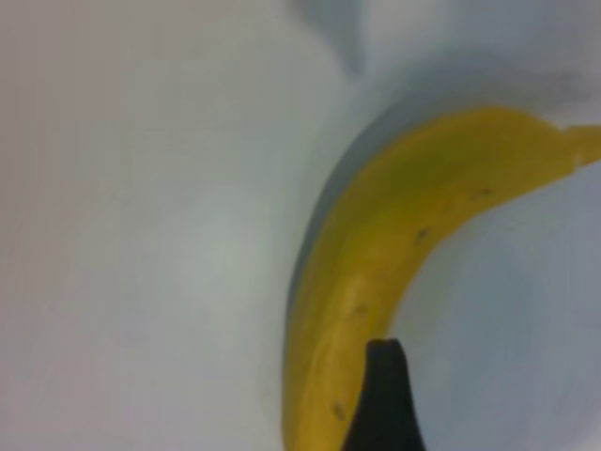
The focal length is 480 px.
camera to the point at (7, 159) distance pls 19.2 centimetres
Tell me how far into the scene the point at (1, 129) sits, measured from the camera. 18.9 centimetres
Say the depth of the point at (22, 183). 19.5 centimetres
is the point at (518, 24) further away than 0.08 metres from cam yes
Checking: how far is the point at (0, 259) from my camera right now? 20.3 centimetres
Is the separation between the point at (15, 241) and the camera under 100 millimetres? no
